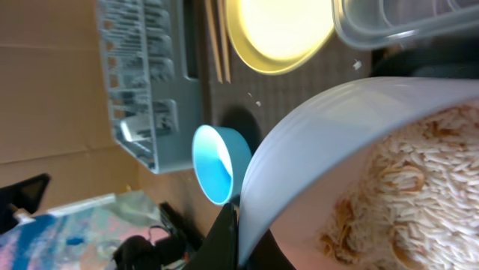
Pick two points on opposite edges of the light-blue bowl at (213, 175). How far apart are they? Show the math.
True size ≈ 11.8 cm
Edge pixels: (215, 203), (224, 127)
Size in pixels = √((224 - 215)² + (203 - 127)²) = 77 px
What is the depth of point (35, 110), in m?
0.84
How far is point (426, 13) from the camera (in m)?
0.16
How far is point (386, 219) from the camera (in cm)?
11.9
